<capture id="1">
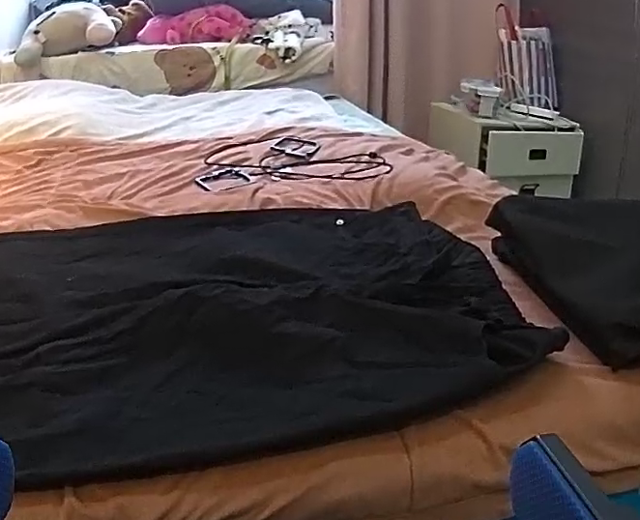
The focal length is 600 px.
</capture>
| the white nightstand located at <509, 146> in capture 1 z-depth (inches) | 66.2 |
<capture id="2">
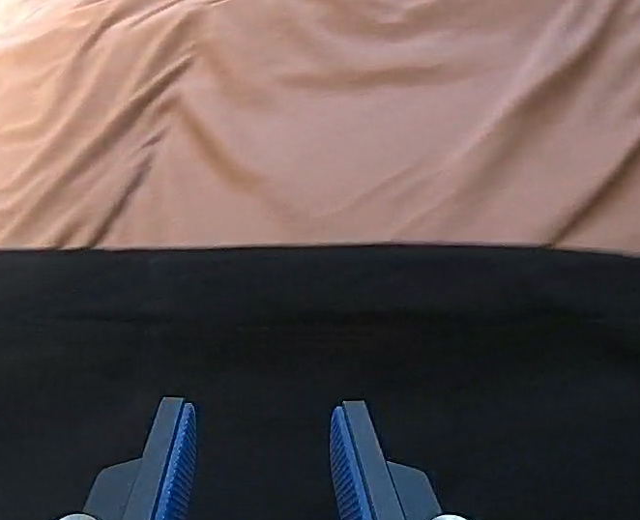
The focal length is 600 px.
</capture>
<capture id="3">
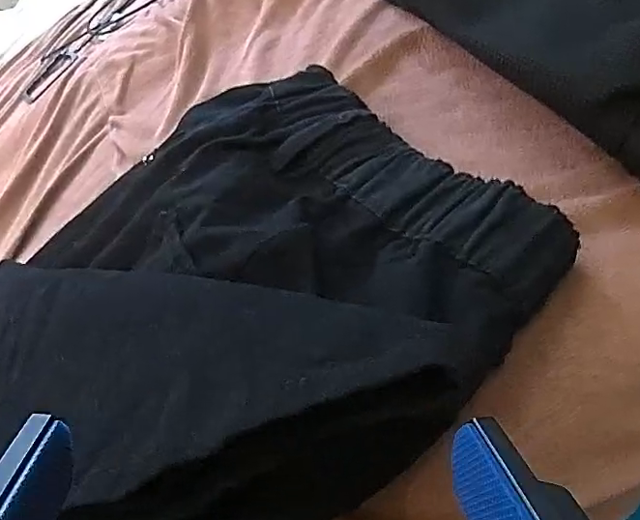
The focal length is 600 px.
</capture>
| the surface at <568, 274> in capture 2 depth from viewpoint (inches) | 10.0 |
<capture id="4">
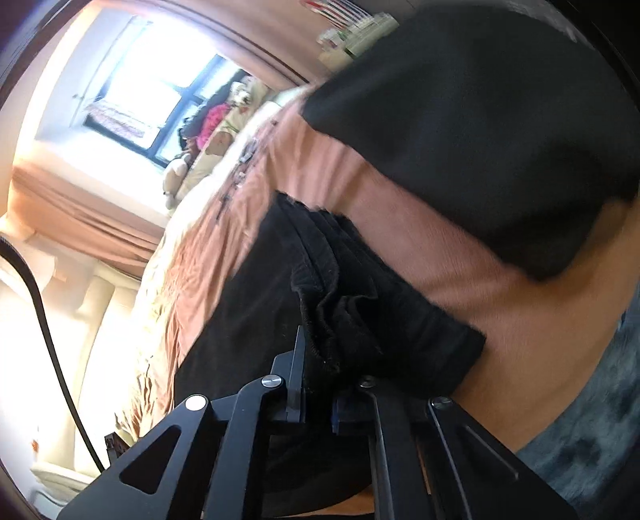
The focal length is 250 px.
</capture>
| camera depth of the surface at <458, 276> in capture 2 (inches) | 10.3 |
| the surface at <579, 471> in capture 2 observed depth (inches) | 8.1 |
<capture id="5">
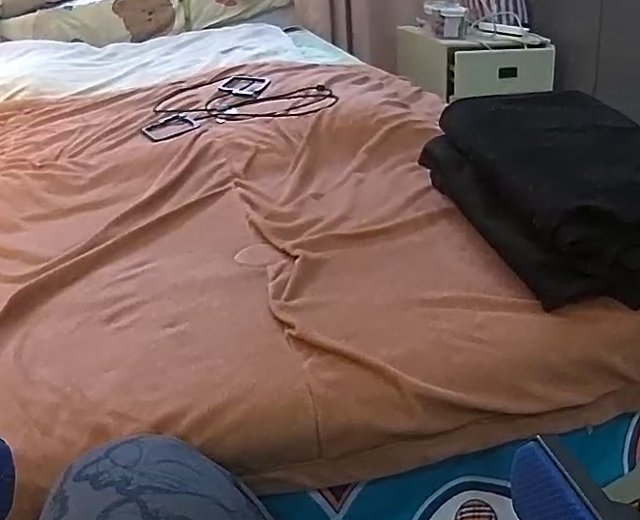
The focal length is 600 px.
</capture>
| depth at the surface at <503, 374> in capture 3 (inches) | 8.4 |
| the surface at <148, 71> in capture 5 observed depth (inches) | 48.3 |
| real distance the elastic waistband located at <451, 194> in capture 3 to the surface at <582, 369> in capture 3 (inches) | 3.4 |
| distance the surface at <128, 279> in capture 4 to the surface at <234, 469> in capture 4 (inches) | 87.6 |
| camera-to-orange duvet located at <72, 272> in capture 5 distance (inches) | 22.5 |
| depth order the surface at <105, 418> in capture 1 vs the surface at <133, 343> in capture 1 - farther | surface at <133, 343> in capture 1 |
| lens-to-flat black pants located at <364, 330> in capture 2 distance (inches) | 10.0 |
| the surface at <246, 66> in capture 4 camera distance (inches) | 41.8 |
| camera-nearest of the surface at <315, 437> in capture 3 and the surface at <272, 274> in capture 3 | surface at <315, 437> in capture 3 |
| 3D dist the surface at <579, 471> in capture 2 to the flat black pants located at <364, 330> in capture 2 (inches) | 4.1 |
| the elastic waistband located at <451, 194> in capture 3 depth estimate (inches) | 9.6 |
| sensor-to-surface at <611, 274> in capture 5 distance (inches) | 20.8 |
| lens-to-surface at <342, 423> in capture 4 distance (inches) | 2.8 |
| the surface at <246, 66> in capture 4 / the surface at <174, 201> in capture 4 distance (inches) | 36.4 |
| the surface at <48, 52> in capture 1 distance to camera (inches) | 71.1 |
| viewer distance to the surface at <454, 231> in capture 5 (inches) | 25.0 |
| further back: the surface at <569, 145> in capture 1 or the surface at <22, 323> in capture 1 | surface at <569, 145> in capture 1 |
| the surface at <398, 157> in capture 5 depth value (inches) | 31.1 |
